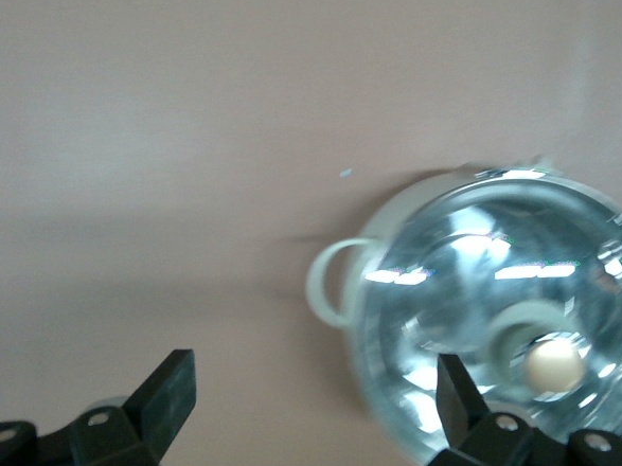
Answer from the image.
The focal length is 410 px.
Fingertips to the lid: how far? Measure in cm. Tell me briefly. Measured from the fingertips, the lid is 21.5 centimeters away.
